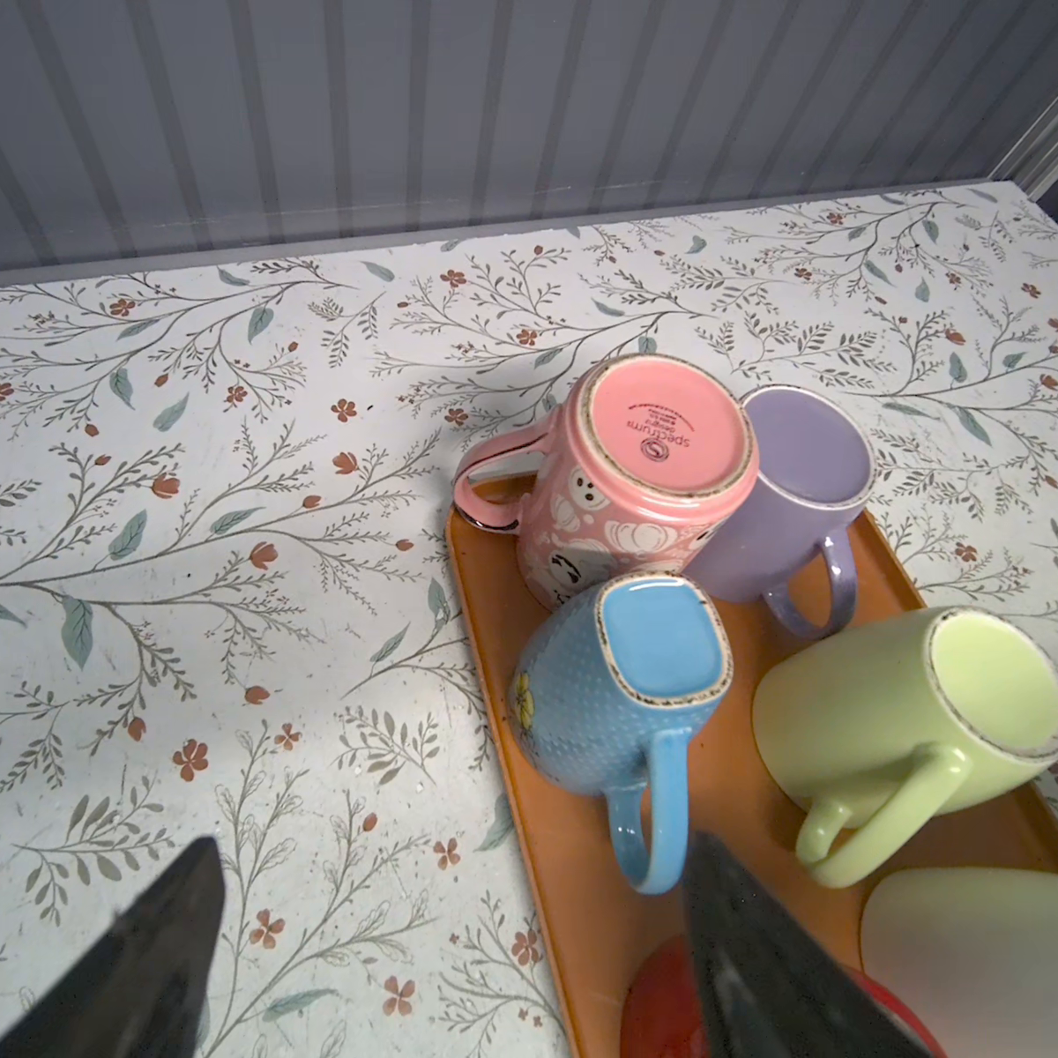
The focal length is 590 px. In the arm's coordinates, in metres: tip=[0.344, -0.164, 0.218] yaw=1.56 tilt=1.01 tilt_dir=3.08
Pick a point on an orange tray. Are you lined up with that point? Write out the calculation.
Orange tray: at (606, 927)
Going straight down, the gripper lands at: (411, 902)
Offset right in the picture ≈ 0.088 m
Offset up in the picture ≈ -0.009 m
Picture right, in the arm's axes = (cos(yaw), sin(yaw)) = (cos(1.56), sin(1.56)) = (0.011, 1.000)
Picture up, in the arm's axes = (-sin(yaw), cos(yaw)) = (-1.000, 0.011)
Move = offset right × picture right + offset up × picture up = 0.088 × (0.011, 1.000) + (-0.009) × (-1.000, 0.011) = (0.010, 0.088) m
New position = tip + move = (0.344, -0.164) + (0.010, 0.088) = (0.354, -0.076) m
Length of the move = √(0.010² + 0.088²) = 0.089 m
Lined up (within 0.02 m)? 0.089 ≥ 0.02, so no
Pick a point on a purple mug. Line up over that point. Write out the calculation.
Purple mug: at (794, 519)
Going straight down, the gripper lands at: (411, 902)
Offset right in the picture ≈ 0.178 m
Offset up in the picture ≈ 0.147 m
Picture right, in the arm's axes = (cos(yaw), sin(yaw)) = (cos(1.56), sin(1.56)) = (0.011, 1.000)
Picture up, in the arm's axes = (-sin(yaw), cos(yaw)) = (-1.000, 0.011)
Move = offset right × picture right + offset up × picture up = 0.178 × (0.011, 1.000) + 0.147 × (-1.000, 0.011) = (-0.145, 0.180) m
New position = tip + move = (0.344, -0.164) + (-0.145, 0.180) = (0.199, 0.016) m
Length of the move = √((-0.145)² + 0.180²) = 0.231 m
Lined up before moving (within 0.02 m)? 0.231 ≥ 0.02, so no
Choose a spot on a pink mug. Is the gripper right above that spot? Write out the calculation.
Pink mug: at (647, 443)
Going straight down, the gripper lands at: (411, 902)
Offset right in the picture ≈ 0.093 m
Offset up in the picture ≈ 0.155 m
Picture right, in the arm's axes = (cos(yaw), sin(yaw)) = (cos(1.56), sin(1.56)) = (0.011, 1.000)
Picture up, in the arm's axes = (-sin(yaw), cos(yaw)) = (-1.000, 0.011)
Move = offset right × picture right + offset up × picture up = 0.093 × (0.011, 1.000) + 0.155 × (-1.000, 0.011) = (-0.154, 0.095) m
New position = tip + move = (0.344, -0.164) + (-0.154, 0.095) = (0.190, -0.069) m
Length of the move = √((-0.154)² + 0.095²) = 0.181 m
Lined up (within 0.02 m)? 0.181 ≥ 0.02, so no
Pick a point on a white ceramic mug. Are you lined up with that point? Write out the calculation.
White ceramic mug: at (1035, 964)
Going straight down, the gripper lands at: (411, 902)
Offset right in the picture ≈ 0.215 m
Offset up in the picture ≈ -0.020 m
Picture right, in the arm's axes = (cos(yaw), sin(yaw)) = (cos(1.56), sin(1.56)) = (0.011, 1.000)
Picture up, in the arm's axes = (-sin(yaw), cos(yaw)) = (-1.000, 0.011)
Move = offset right × picture right + offset up × picture up = 0.215 × (0.011, 1.000) + (-0.020) × (-1.000, 0.011) = (0.022, 0.215) m
New position = tip + move = (0.344, -0.164) + (0.022, 0.215) = (0.366, 0.051) m
Length of the move = √(0.022² + 0.215²) = 0.216 m
Lined up (within 0.02 m)? 0.216 ≥ 0.02, so no
